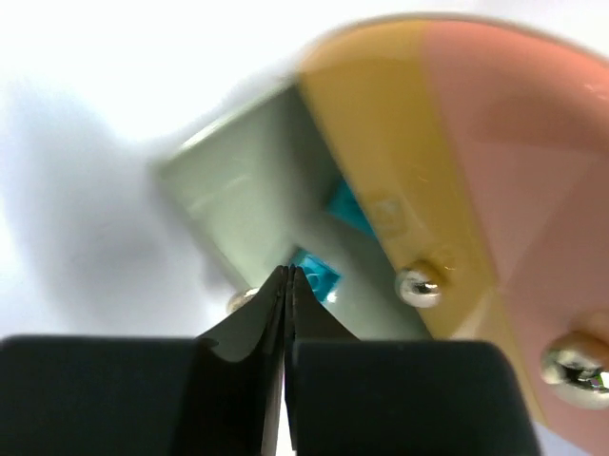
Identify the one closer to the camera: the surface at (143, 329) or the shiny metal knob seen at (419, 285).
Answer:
The shiny metal knob seen at (419, 285)
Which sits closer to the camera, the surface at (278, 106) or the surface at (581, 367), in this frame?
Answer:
The surface at (581, 367)
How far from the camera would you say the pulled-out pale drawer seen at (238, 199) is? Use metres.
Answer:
About 0.271 m
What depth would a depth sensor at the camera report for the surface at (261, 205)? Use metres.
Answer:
About 0.279 m
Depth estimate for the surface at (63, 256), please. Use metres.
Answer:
About 0.236 m
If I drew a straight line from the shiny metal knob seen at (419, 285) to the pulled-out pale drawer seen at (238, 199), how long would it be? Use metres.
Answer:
About 0.148 m
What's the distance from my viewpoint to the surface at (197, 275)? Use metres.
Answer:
About 0.275 m
